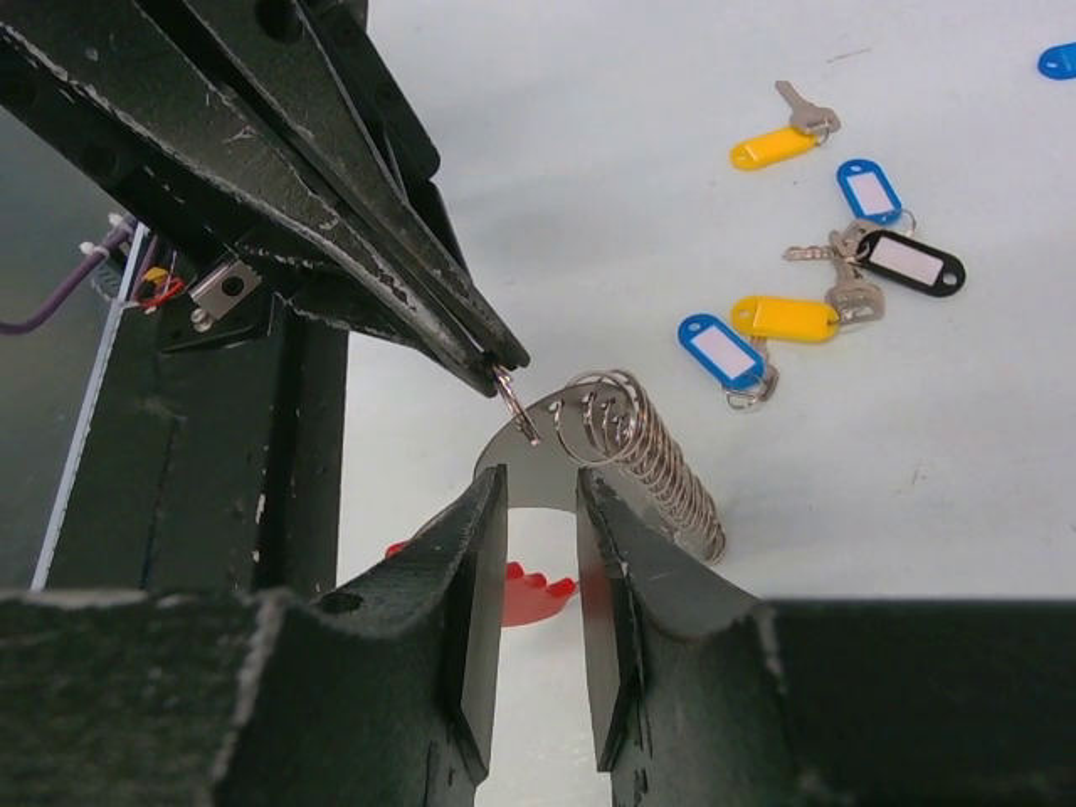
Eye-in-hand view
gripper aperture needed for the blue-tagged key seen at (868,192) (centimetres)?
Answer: I'd put it at 2.2 cm.
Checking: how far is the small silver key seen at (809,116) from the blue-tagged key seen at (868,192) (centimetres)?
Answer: 6.4 cm
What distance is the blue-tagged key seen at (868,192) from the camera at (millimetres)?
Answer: About 330 mm.
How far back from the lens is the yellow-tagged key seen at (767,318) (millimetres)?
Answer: The depth is 309 mm.
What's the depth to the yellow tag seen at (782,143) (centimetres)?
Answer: Somewhere near 35.8 cm.
